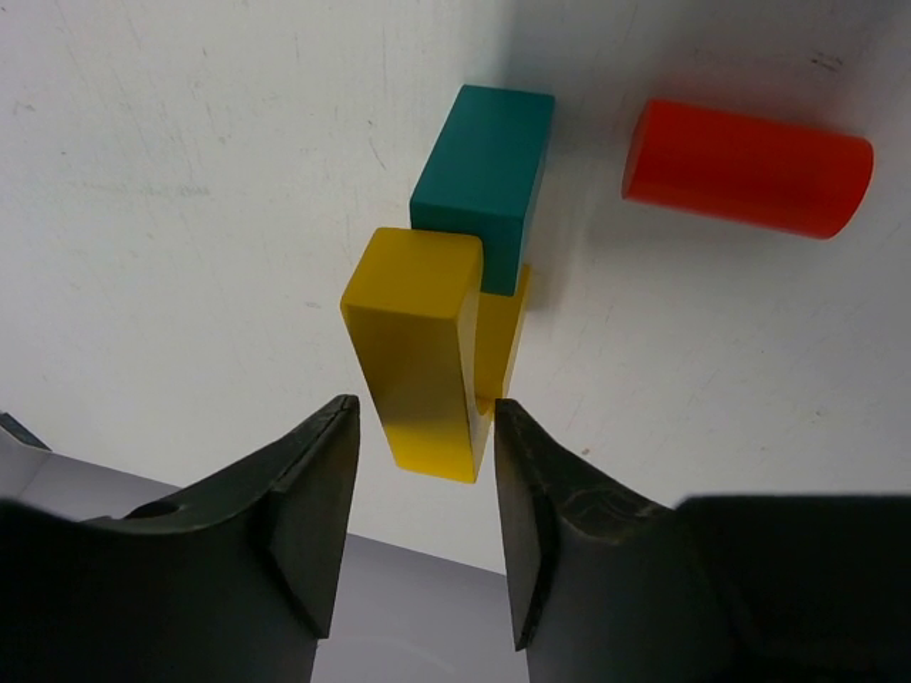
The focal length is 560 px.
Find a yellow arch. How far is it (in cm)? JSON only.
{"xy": [420, 349], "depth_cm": 11.8}
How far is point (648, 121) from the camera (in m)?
0.129
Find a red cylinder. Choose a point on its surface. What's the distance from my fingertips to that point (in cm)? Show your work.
Where the fingertips would meet: at (424, 409), depth ≈ 14.9 cm
Red cylinder: at (748, 167), depth ≈ 12.7 cm
Forward = object depth − fingertip depth = 12.7 − 14.9 = -2.2 cm
Right of the fingertips ≈ 7.5 cm
Down from the fingertips ≈ -5.8 cm
Straight-line distance = √(forward² + right² + down²) = √((-2.2)² + 7.5² + (-5.8)²) = 9.7 cm
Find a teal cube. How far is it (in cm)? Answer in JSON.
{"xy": [484, 185], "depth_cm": 12.3}
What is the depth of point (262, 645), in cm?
8.2
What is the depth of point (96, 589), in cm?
4.9
